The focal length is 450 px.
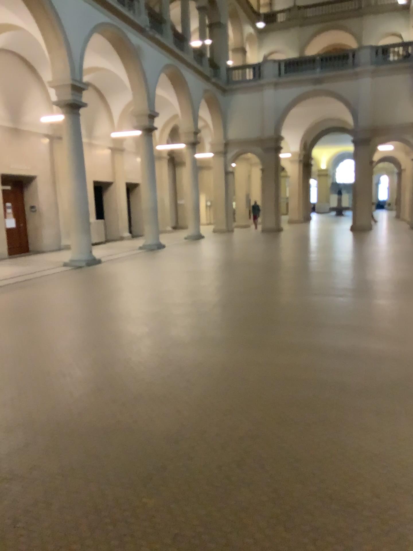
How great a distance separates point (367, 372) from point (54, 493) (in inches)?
108

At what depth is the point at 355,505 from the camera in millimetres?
2291

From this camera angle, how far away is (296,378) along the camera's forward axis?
12.9 ft

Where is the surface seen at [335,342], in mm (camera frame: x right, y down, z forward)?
(1380, 772, 4820)

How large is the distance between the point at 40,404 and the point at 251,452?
175cm

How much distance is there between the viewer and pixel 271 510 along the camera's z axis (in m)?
2.28

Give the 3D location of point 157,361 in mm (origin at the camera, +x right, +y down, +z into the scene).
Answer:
(-471, 894, 4406)

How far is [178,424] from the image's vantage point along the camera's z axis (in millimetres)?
3184

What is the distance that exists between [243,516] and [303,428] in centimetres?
96

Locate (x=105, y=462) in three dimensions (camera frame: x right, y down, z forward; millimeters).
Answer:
(-604, 1165, 2738)

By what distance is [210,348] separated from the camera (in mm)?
4734

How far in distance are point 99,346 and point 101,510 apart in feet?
8.66

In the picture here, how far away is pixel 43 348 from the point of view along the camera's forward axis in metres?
4.82

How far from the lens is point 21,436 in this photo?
10.1 feet

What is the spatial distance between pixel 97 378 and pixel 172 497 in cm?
183

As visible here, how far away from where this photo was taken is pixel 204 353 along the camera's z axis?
4617 mm

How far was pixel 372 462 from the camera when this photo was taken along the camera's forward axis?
104 inches
